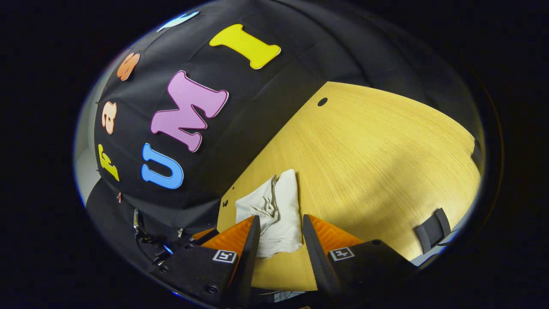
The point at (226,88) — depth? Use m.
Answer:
0.485 meters.
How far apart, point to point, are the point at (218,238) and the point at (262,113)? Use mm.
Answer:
605 millimeters.
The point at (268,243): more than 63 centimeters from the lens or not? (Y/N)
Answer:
N.
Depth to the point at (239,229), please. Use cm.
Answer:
10.8 centimeters.
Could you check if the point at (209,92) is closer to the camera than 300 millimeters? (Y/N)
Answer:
N.
